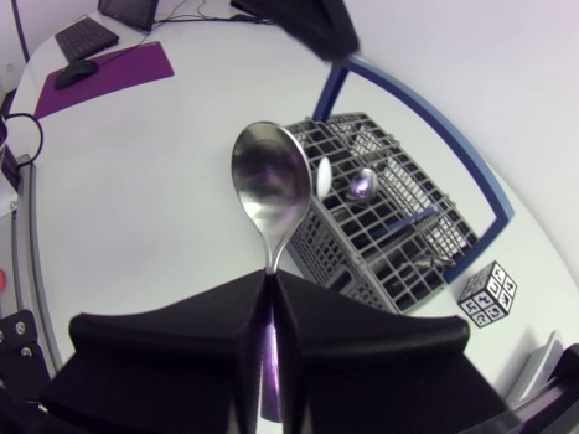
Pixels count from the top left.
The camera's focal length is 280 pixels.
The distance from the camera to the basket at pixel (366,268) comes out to 214 millimeters.
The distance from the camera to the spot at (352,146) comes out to 294 millimeters.
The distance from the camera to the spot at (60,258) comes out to 273 millimeters.
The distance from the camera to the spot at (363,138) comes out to 312 millimeters.
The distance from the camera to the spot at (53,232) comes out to 288 millimeters.
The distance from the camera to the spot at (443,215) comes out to 266 millimeters.
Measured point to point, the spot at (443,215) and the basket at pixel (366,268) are 121 millimeters apart.
